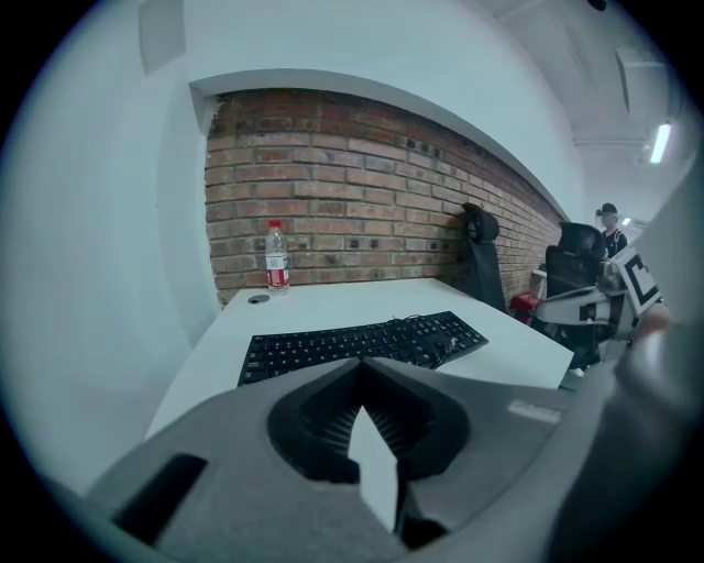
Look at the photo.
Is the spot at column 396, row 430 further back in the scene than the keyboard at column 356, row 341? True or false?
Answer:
false
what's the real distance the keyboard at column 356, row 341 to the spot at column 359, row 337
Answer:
about 1.1 centimeters
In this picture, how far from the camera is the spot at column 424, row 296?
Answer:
about 53.2 centimeters
